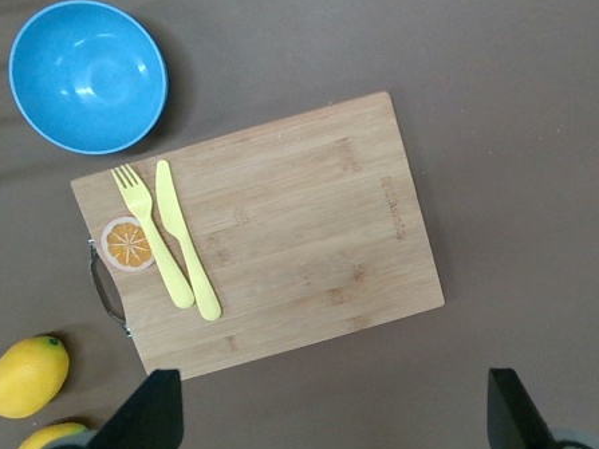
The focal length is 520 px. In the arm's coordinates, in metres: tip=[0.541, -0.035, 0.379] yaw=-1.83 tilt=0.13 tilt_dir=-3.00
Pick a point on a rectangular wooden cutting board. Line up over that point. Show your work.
Rectangular wooden cutting board: pixel (300, 204)
Where the gripper would land: (339, 169)
Offset right in the picture ~ -0.041 m
Offset up in the picture ~ -0.035 m
Picture right, in the arm's axes = (cos(yaw), sin(yaw)) = (cos(-1.83), sin(-1.83)) = (-0.256, -0.967)
Picture up, in the arm's axes = (-sin(yaw), cos(yaw)) = (0.967, -0.256)
Move = offset right * picture right + offset up * picture up = -0.041 * (-0.256, -0.967) + (-0.035) * (0.967, -0.256) = (-0.023, 0.049) m
Goal = tip + move = (0.541, -0.035) + (-0.023, 0.049) = (0.518, 0.014) m
Length of the move = sqrt((-0.023)**2 + 0.049**2) = 0.054 m
Lined up before moving (within 0.02 m)? 0.054 >= 0.02, so no
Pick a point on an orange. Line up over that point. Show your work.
Orange: pixel (125, 244)
Where the gripper would land: (339, 169)
Offset right in the picture ~ -0.220 m
Offset up in the picture ~ -0.070 m
Picture right, in the arm's axes = (cos(yaw), sin(yaw)) = (cos(-1.83), sin(-1.83)) = (-0.256, -0.967)
Picture up, in the arm's axes = (-sin(yaw), cos(yaw)) = (0.967, -0.256)
Move = offset right * picture right + offset up * picture up = -0.220 * (-0.256, -0.967) + (-0.070) * (0.967, -0.256) = (-0.011, 0.231) m
Goal = tip + move = (0.541, -0.035) + (-0.011, 0.231) = (0.530, 0.196) m
Length of the move = sqrt((-0.011)**2 + 0.231**2) = 0.231 m
Lined up before moving (within 0.02 m)? 0.231 >= 0.02, so no
